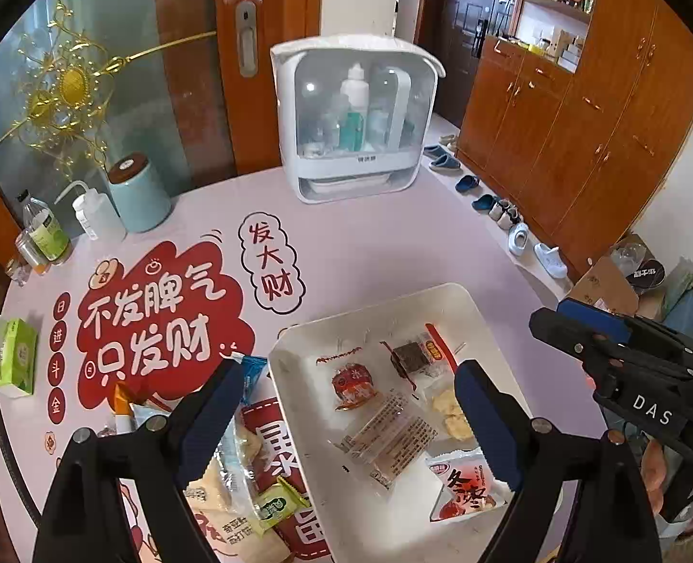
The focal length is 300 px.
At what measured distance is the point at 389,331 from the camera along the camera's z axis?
38.0 centimetres

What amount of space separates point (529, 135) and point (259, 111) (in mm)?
1656

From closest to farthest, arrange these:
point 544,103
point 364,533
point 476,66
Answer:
point 364,533
point 544,103
point 476,66

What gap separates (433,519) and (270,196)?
1.946ft

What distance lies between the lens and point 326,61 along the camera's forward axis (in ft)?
1.15

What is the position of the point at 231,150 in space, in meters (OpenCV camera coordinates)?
(-0.252, -0.289, 0.568)

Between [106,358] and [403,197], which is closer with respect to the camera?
[106,358]

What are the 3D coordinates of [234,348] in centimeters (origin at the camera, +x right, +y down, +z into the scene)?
(-15.1, 9.1, 37.0)

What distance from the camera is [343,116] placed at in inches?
17.11

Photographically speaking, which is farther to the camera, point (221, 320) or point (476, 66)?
point (476, 66)

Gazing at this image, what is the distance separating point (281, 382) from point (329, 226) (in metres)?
0.30

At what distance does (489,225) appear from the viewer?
5.425ft

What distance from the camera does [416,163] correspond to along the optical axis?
0.52m

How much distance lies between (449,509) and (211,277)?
460 mm

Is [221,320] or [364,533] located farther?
[221,320]

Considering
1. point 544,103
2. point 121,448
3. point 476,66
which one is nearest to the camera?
point 121,448

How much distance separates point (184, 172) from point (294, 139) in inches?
13.12

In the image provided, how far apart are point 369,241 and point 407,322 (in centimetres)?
16.9

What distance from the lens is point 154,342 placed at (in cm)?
36.1

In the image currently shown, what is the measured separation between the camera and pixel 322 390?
0.34 m

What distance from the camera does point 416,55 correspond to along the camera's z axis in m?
0.36

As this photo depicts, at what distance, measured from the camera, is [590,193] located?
1.15 metres

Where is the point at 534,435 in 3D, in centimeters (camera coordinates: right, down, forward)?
(5.6, 4.5, 6.5)
